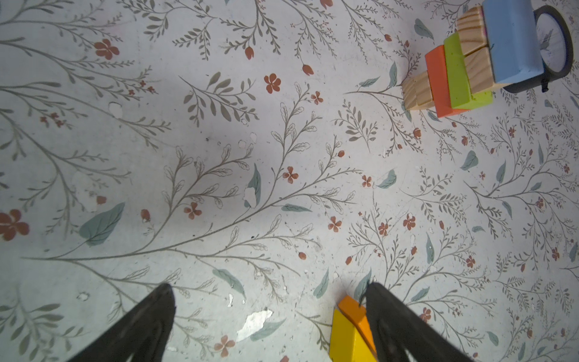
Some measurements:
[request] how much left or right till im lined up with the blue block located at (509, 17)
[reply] right: 170 mm
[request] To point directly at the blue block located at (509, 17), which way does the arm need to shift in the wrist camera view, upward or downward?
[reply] up
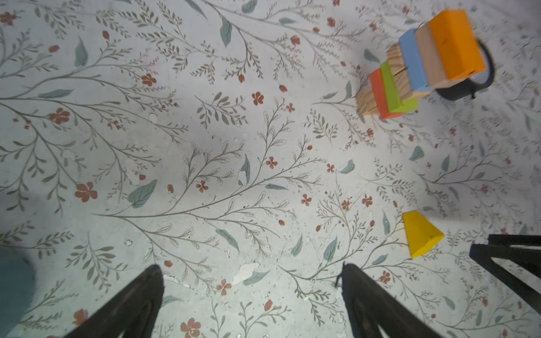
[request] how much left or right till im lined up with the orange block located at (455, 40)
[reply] right: 182 mm
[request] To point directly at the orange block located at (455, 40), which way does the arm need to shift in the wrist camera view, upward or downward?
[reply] up
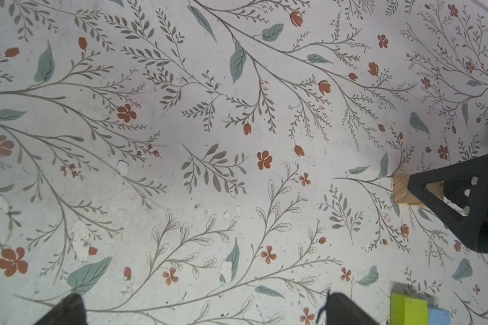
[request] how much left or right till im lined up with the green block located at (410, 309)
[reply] right: 193 mm
